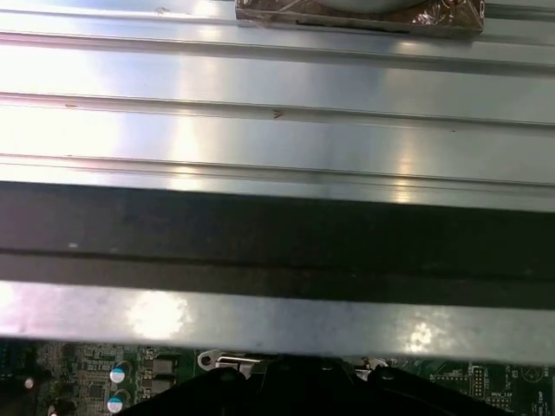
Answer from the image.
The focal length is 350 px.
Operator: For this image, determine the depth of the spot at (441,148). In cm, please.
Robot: 22.7 cm
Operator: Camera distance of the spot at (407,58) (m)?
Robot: 0.227 m
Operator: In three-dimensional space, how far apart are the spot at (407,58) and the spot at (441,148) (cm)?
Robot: 6.4 cm
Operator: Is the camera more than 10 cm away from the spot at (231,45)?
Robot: yes
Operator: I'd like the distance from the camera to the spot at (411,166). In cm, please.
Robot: 22.6 cm
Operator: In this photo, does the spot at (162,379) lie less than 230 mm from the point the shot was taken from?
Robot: yes
